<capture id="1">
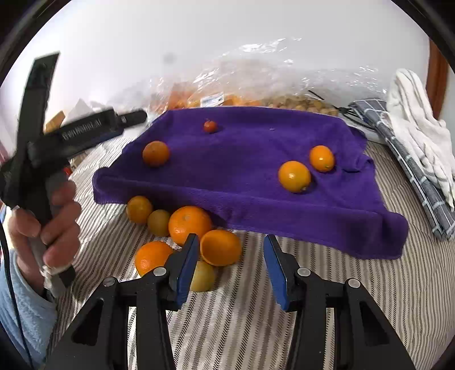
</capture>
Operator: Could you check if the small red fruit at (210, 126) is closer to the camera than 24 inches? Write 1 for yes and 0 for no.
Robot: 1
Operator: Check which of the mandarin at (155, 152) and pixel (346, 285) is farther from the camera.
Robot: mandarin at (155, 152)
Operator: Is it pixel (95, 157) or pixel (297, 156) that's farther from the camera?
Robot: pixel (95, 157)
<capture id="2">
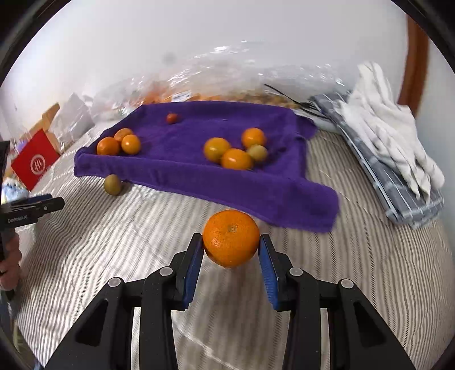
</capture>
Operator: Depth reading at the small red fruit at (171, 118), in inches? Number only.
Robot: 12.1
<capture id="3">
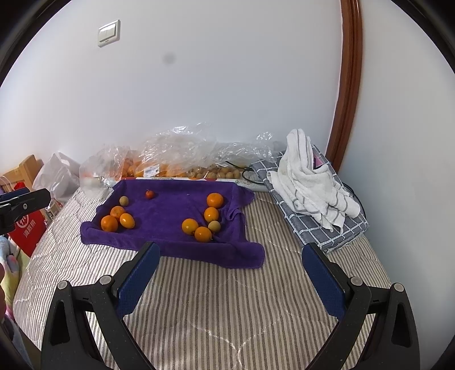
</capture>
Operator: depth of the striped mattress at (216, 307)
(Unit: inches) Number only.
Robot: 9.1
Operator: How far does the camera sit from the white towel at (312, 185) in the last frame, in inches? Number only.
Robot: 14.1
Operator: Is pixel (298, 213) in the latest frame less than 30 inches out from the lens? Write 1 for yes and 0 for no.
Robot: 1
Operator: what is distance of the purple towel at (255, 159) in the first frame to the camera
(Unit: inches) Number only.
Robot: 8.9
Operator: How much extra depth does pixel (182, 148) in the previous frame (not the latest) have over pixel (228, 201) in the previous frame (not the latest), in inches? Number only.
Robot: 2.9
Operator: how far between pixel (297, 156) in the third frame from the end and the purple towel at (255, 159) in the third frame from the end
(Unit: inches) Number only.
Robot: 2.2
